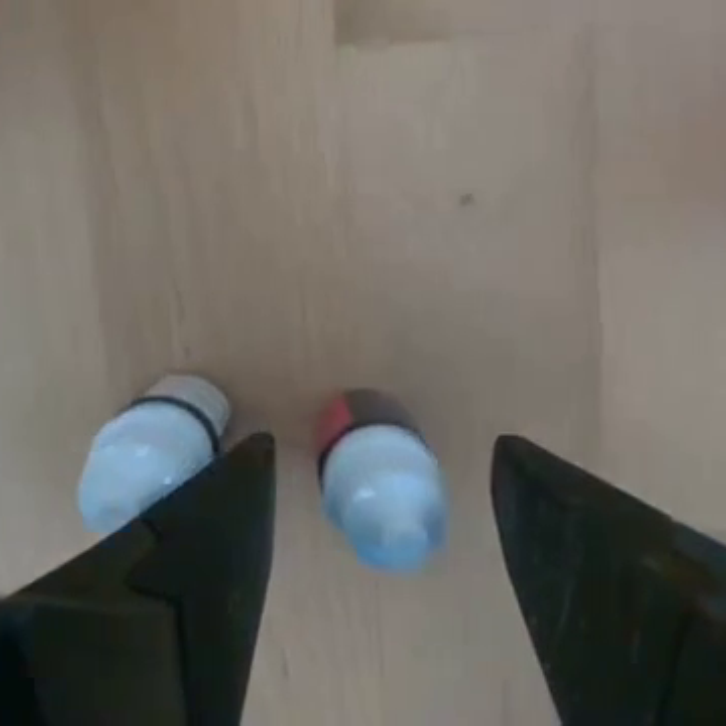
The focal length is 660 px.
You're looking through the wrist camera. How would you move to aim straight at the bottle at (380,472)? I need it in cm.

left 0.3; up 0.9

How far back from the lens is the bottle at (380,472)? I need it in cm. Just the number.

9.3

